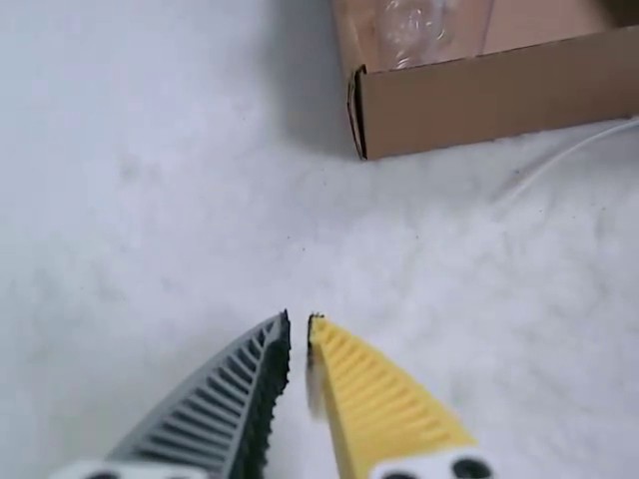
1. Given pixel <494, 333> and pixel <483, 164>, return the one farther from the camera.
pixel <483, 164>
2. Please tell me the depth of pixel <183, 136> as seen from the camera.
21.3 centimetres
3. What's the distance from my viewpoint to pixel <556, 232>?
17.1 centimetres
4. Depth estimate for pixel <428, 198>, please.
18.4 centimetres
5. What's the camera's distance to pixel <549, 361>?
15.2 centimetres
